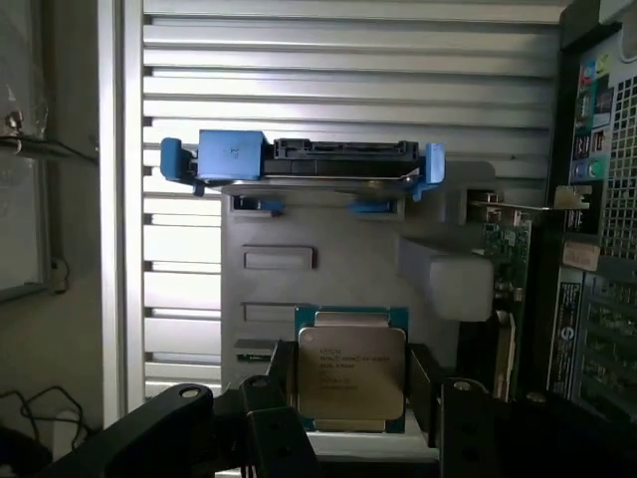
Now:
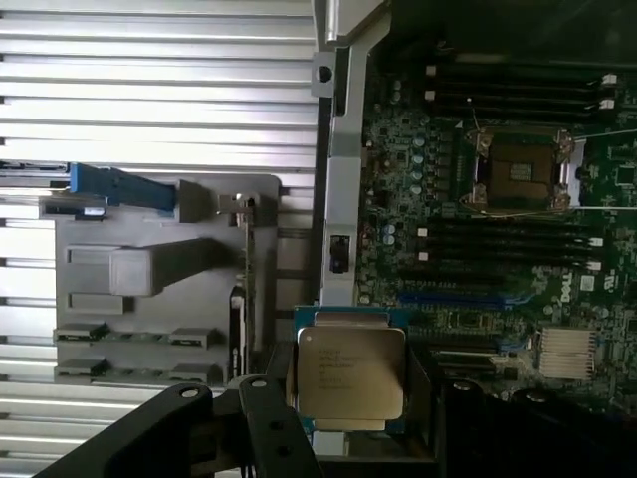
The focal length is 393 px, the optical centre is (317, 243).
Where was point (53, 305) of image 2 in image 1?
[216, 317]
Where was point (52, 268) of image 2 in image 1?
[215, 273]
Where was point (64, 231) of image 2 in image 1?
[233, 230]
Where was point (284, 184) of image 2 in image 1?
[498, 174]
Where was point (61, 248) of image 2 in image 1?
[228, 250]
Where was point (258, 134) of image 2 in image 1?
[470, 114]
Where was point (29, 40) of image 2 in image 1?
out of view
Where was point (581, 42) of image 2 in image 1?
out of view
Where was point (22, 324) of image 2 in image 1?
[174, 339]
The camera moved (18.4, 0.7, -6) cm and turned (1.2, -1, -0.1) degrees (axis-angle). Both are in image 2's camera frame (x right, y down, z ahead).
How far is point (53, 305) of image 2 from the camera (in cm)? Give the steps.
In image 1: (216, 317)
Lens distortion: small
Corrected for the turn = (216, 317) rotated by (-1.2, 1, 0.1) degrees = (223, 325)
Parallax in x = 223 − 53 = 170 px
Pixels from centre = 223 − 317 = -94 px
Depth = (focal length × move right − pixels from centre × move ahead) / parallax = (393 × 18.4 − (-94) × (-6)) / 170 = (7231.2 − 564) / 170 = 6667.2 / 170 = 39.2 cm
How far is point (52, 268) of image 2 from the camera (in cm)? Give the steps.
In image 1: (215, 273)
Lens distortion: small
Corrected for the turn = (215, 273) rotated by (-1.2, 1, 0.1) degrees = (222, 281)
Parallax in x = 222 − 52 = 170 px
Pixels from centre = 222 − 317 = -95 px
Depth = (focal length × move right − pixels from centre × move ahead) / parallax = (393 × 18.4 − (-95) × (-6)) / 170 = (7231.2 − 570) / 170 = 6661.2 / 170 = 39.2 cm
